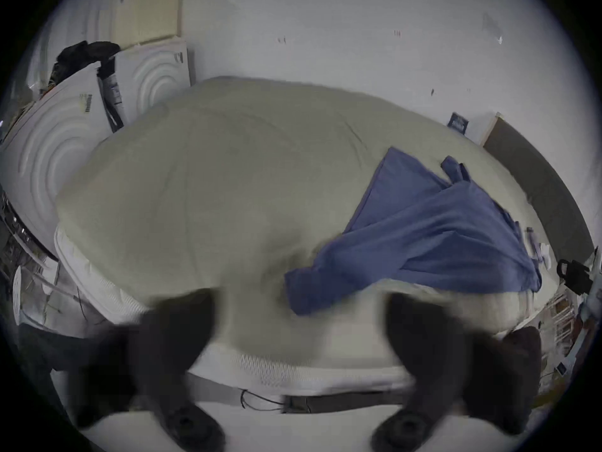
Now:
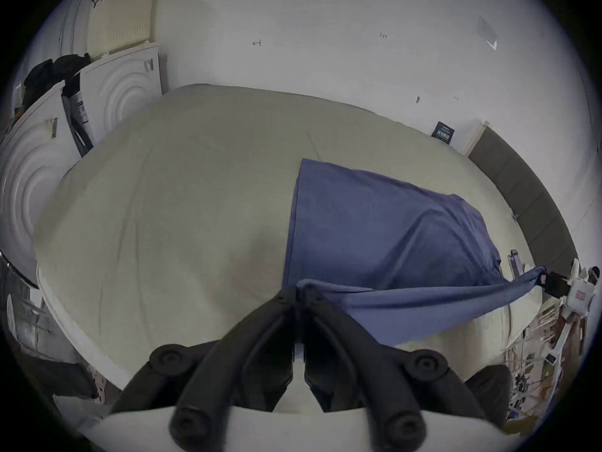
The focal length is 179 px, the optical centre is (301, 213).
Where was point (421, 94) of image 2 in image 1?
[435, 87]
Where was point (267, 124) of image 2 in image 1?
[301, 104]
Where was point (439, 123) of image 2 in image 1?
[454, 114]
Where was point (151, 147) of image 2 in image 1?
[194, 117]
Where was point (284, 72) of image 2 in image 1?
[308, 66]
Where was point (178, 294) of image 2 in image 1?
[233, 215]
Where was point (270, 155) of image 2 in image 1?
[310, 123]
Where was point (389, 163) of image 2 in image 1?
[411, 138]
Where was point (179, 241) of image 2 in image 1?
[234, 175]
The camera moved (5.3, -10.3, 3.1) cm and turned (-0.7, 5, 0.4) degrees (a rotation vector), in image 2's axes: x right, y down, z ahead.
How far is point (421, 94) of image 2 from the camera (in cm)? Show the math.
Match in image 1: (435, 87)
Lens distortion: too large to triangulate
Estimated depth ≈ 76.2 cm
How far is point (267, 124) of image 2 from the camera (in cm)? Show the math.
Match in image 1: (301, 104)
Lens distortion: too large to triangulate
Estimated depth ≈ 48.3 cm
